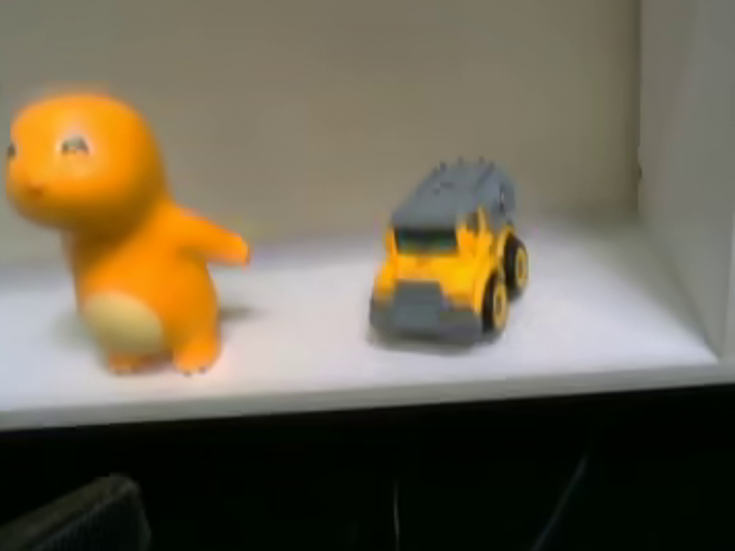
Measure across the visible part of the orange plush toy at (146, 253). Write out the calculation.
True size ≈ 14.1 cm
Opposite edges: (55, 97), (212, 364)
Size in the image = √((212 - 55)² + (364 - 97)²) = 310 px
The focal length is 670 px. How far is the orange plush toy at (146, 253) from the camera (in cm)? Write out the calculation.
Depth = focal length · true size / size in the image = 670 · 14.1 / 310 = 30.5 cm
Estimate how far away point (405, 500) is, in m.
0.38
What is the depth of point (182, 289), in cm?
32.7
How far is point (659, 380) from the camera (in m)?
0.30
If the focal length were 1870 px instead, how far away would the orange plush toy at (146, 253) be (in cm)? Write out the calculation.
Depth = focal length · true size / size in the image = 1870 · 14.1 / 310 = 85.1 cm
